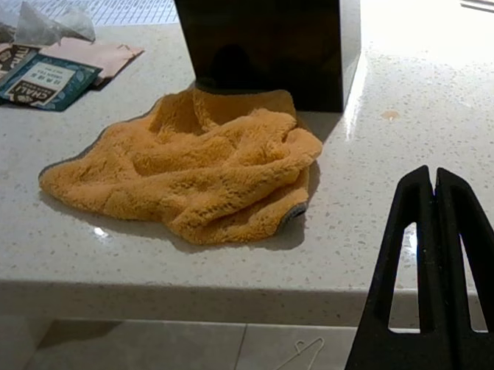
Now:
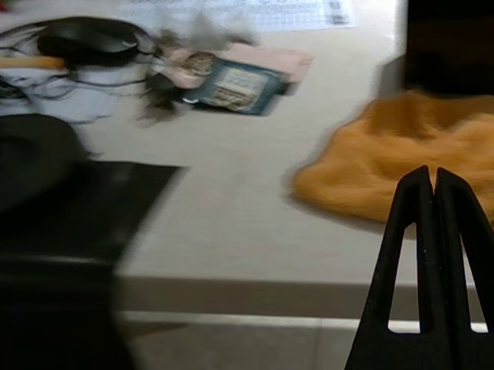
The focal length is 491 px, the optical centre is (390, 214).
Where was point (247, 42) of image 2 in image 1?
[82, 36]
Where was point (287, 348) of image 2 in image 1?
[212, 346]
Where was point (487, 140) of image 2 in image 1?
[245, 135]
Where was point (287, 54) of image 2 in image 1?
[115, 48]
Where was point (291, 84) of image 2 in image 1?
[107, 80]
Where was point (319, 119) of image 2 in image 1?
[117, 115]
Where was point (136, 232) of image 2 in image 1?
out of view
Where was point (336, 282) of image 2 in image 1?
[43, 280]
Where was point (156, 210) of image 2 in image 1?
out of view
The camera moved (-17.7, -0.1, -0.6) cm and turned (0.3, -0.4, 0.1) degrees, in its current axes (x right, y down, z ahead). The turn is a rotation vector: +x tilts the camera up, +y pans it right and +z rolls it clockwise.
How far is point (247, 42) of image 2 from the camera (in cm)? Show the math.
Match in image 1: (82, 36)
Lens distortion: small
Without the rotation = (82, 36) rotated by (-0.3, 0.4, -0.1) degrees = (87, 40)
Disparity in x = 87 - 247 = -160 px
Pixels from centre = 87 - 390 = -303 px
Depth = (focal length * move right - pixels from centre * move ahead) / disparity = (491 * (-17.7) - (-303) * (-0.6)) / (-160) = (-8690.7 - 181.8) / (-160) = -8872.5 / (-160) = 55.5 cm
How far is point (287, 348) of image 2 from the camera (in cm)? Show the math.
Match in image 1: (212, 346)
Lens distortion: small
Without the rotation = (212, 346) rotated by (-0.3, 0.4, -0.1) degrees = (216, 349)
Disparity in x = 216 - 287 = -71 px
Pixels from centre = 216 - 390 = -174 px
Depth = (focal length * move right - pixels from centre * move ahead) / disparity = (491 * (-17.7) - (-174) * (-0.6)) / (-71) = (-8690.7 - 104.4) / (-71) = -8795.1 / (-71) = 123.9 cm
